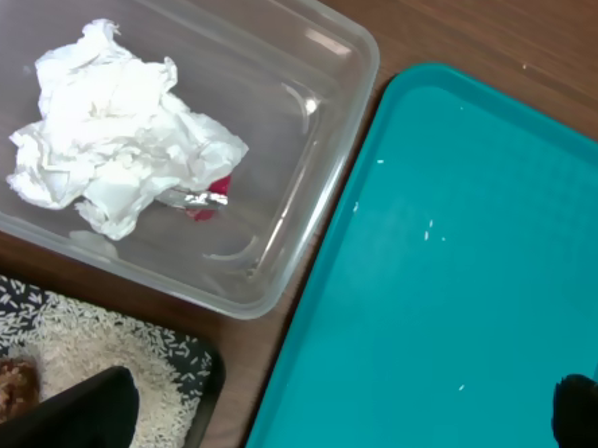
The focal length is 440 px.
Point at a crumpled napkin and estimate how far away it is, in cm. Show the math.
Location: (119, 128)
Edge pixels: (34, 203), (177, 79)
Size in the image = sqrt((177 - 34)^2 + (203 - 79)^2) = 189 px
True size: about 11.6 cm
Depth = focal length * true size / size in the image = 440 * 11.6 / 189 = 27.0 cm
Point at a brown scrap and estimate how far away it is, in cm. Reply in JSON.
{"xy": [10, 388], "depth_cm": 28.9}
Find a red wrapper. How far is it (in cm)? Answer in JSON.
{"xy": [214, 194], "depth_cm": 29.2}
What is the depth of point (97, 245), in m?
0.27
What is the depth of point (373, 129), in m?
0.35
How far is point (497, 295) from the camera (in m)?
0.39
